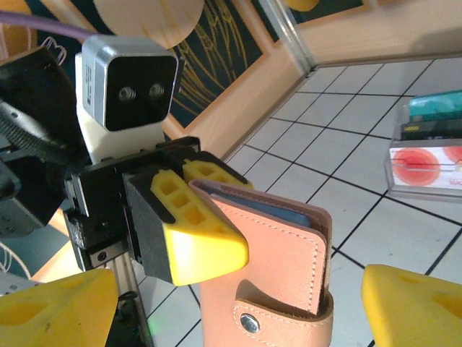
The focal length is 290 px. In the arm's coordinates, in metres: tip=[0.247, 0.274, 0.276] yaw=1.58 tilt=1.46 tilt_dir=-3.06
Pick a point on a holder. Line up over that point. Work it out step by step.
Holder: pixel (281, 246)
Spot straight below the gripper: (298, 338)
Offset right in the picture ~ 0.011 m, after correcting for the viewing angle (in raw pixels, the point is left of the landing spot)
Offset up in the picture ~ 0.022 m
Picture right, in the arm's axes = (cos(yaw), sin(yaw)) = (cos(1.58), sin(1.58)) = (-0.009, 1.000)
Picture up, in the arm's axes = (-sin(yaw), cos(yaw)) = (-1.000, -0.009)
Move = offset right * picture right + offset up * picture up = 0.011 * (-0.009, 1.000) + 0.022 * (-1.000, -0.009) = (-0.022, 0.011) m
Target = tip + move = (0.247, 0.274) + (-0.022, 0.011) = (0.225, 0.285) m
Length of the move = sqrt((-0.022)**2 + 0.011**2) = 0.025 m
Lined up already (within 0.02 m)? 0.025 >= 0.02, so no
